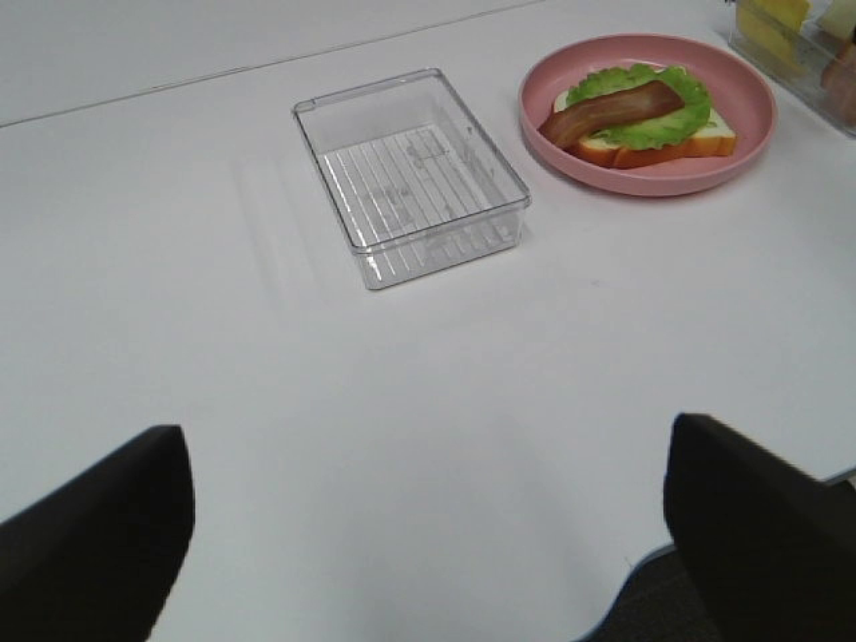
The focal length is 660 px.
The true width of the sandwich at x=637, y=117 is 14.0 cm.
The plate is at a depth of 57.4 cm.
